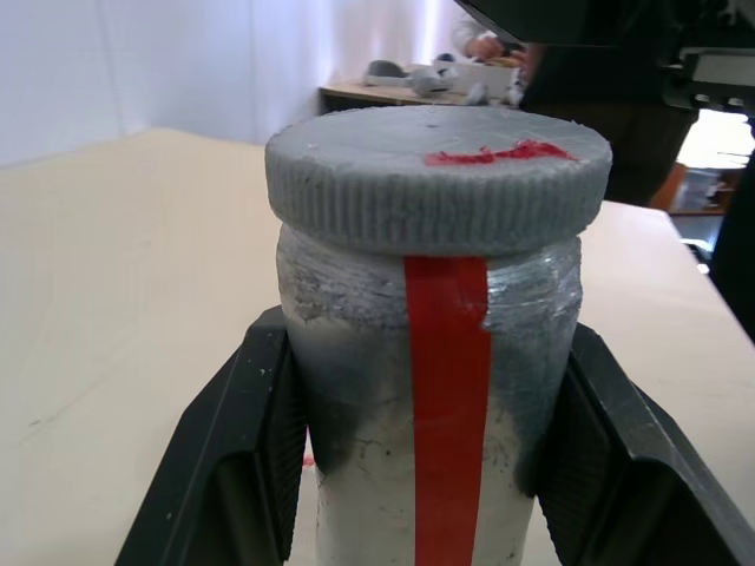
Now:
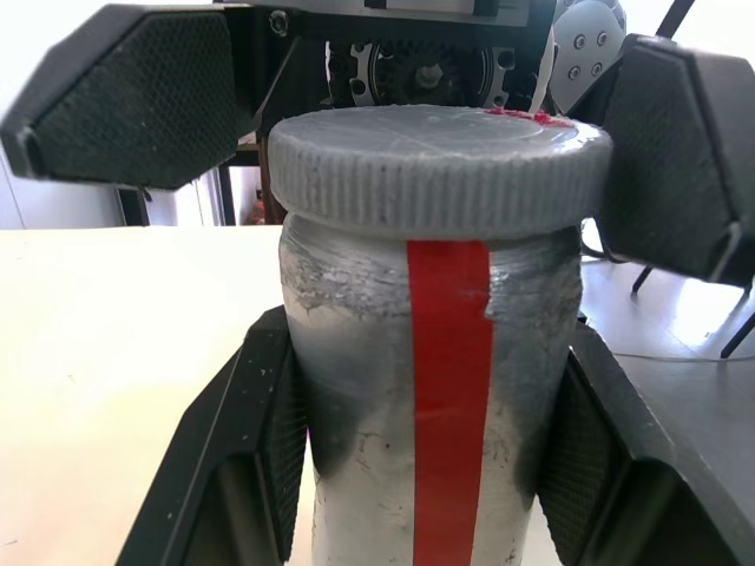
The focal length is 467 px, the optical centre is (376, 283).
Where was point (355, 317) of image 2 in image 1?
moved
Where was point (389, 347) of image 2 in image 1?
moved
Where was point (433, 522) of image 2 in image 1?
moved
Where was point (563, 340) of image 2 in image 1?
on the gripper
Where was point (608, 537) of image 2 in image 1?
on the gripper
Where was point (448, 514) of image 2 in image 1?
moved
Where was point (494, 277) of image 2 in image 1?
moved
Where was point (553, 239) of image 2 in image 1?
on the gripper
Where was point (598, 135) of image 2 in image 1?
on the gripper
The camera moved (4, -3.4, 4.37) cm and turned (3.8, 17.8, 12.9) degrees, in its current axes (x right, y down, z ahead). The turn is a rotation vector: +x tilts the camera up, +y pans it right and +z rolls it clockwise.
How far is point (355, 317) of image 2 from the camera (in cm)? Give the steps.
In image 1: it moved, so can't triangulate
Depth by eye ≈ 6.1 cm
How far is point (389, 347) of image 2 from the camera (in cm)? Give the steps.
In image 1: it moved, so can't triangulate
Depth by eye ≈ 6.0 cm
